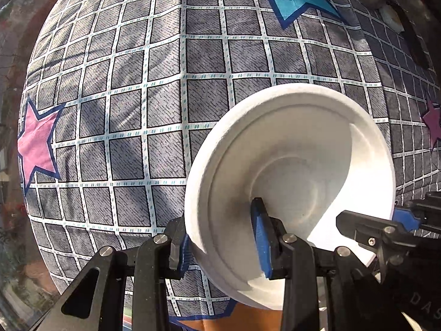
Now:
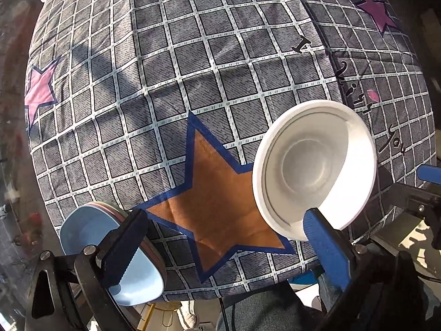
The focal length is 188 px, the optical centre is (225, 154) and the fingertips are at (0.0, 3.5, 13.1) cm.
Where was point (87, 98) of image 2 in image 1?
[106, 200]
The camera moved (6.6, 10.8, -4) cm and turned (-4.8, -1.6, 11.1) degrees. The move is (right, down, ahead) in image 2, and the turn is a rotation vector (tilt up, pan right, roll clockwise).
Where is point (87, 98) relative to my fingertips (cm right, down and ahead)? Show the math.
Same point in image 1: (106, 200)
Lens distortion: too large to triangulate
Depth by eye ≈ 22.7 cm
Right of the camera ≈ -21.6 cm
Down from the camera ≈ -8.7 cm
From the fingertips = (right, down, depth) − fingertips = (-21.6, -8.7, 22.7) − (0.0, 3.5, 13.1) = (-21.6, -12.2, 9.6) cm
Between the fingers? no
